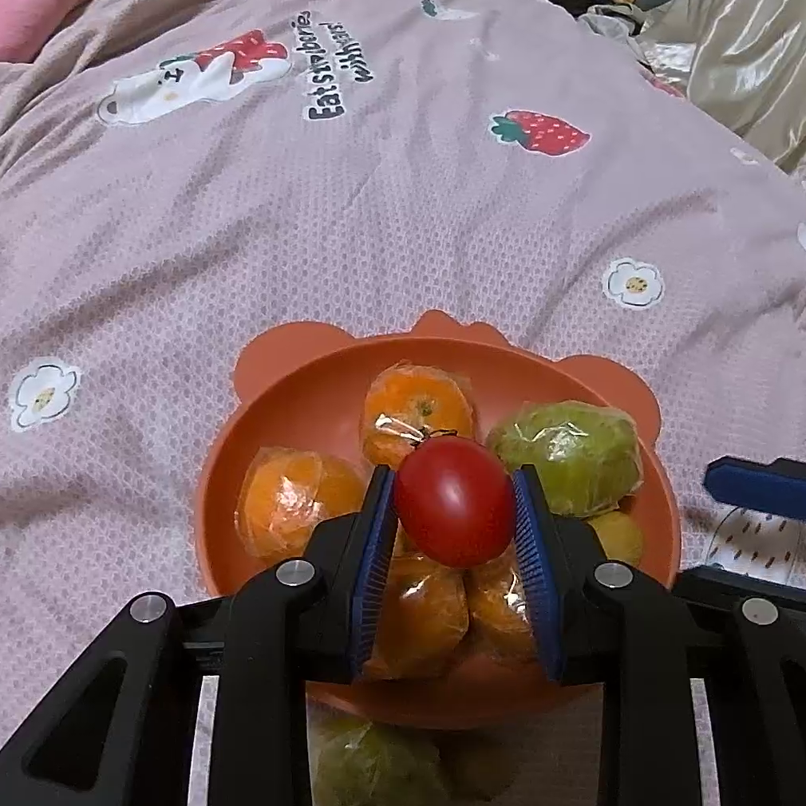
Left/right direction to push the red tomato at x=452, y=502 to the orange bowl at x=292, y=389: left.
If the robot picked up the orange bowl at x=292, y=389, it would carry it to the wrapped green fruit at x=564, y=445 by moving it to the right in the frame.
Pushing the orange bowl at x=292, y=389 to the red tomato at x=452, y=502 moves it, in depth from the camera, closer
